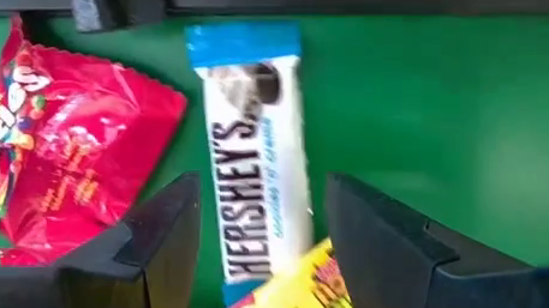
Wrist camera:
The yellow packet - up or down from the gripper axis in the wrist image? down
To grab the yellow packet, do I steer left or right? right
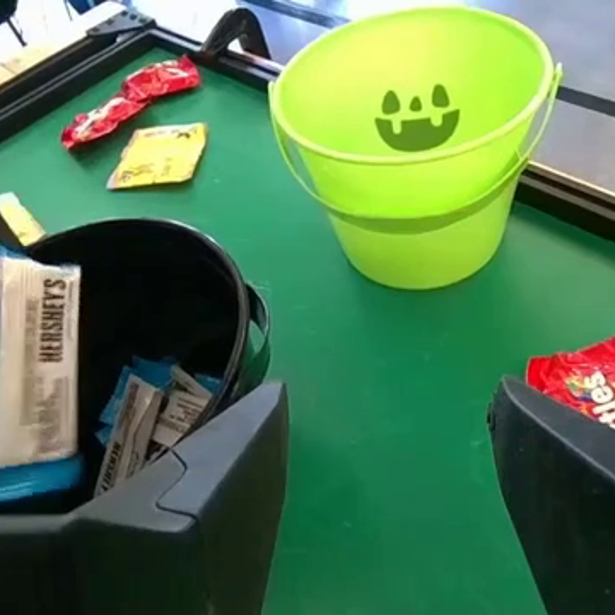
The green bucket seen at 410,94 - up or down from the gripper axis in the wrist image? up
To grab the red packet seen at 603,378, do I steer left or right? right
